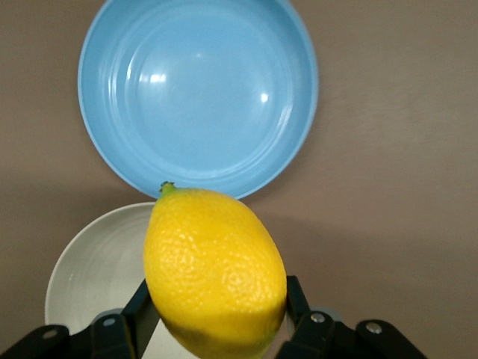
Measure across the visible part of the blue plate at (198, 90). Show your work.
True size: about 19.5 cm
Opposite edges: (79, 99), (317, 99)
Apparent size = 317 - 79 = 238 px
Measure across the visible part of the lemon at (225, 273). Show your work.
True size: about 6.1 cm
Opposite edges: (144, 266), (285, 279)
Apparent size = sqrt((285 - 144)^2 + (279 - 266)^2) = 142 px
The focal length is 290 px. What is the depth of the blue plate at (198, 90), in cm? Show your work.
Distance = focal length * true size / apparent size = 290 * 19.5 / 238 = 23.8 cm
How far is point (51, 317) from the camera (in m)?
0.25
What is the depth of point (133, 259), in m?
0.27
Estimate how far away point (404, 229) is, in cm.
26.9
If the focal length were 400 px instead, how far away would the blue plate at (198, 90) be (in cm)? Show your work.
Distance = focal length * true size / apparent size = 400 * 19.5 / 238 = 32.8 cm
